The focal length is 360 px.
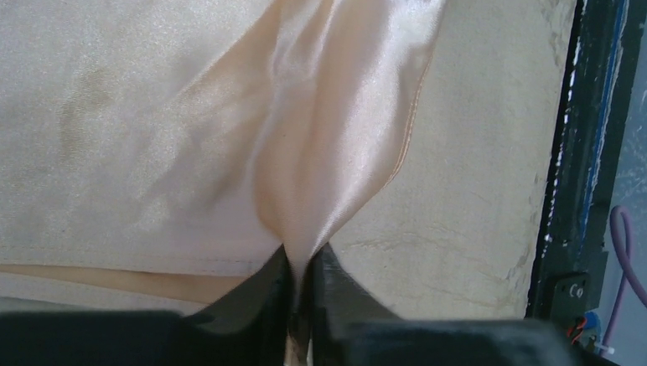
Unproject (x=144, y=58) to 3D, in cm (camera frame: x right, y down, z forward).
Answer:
(-7.3, -5.1, 14.7)

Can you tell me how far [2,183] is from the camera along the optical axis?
0.129m

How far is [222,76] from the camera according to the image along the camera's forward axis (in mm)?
163

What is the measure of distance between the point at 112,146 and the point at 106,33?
0.044 m

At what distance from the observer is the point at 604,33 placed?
0.330m

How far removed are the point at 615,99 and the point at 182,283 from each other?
42.2 cm

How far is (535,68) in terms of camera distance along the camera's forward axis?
29.0 centimetres

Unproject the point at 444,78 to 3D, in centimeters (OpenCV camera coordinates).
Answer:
(8.0, -6.9, 23.7)

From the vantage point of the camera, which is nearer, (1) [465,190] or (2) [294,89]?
(2) [294,89]

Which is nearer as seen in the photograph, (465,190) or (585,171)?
(465,190)

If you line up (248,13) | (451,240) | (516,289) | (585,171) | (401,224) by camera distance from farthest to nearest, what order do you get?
(585,171)
(516,289)
(451,240)
(401,224)
(248,13)

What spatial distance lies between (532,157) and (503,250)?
8.3 centimetres

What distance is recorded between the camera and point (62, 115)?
136mm

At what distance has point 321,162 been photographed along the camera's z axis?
0.152 m

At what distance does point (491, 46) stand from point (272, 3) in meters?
0.170

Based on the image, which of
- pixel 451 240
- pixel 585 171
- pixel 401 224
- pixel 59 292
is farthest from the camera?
pixel 585 171

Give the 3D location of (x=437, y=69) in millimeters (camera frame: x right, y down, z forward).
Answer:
(74, -73, 233)

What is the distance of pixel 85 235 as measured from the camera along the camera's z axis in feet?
0.474

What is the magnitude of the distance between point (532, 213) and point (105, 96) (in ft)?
1.083

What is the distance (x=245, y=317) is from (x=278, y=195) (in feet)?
0.314

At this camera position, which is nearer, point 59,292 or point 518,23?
point 59,292

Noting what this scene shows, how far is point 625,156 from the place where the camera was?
0.383m

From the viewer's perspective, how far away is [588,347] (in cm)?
39.8
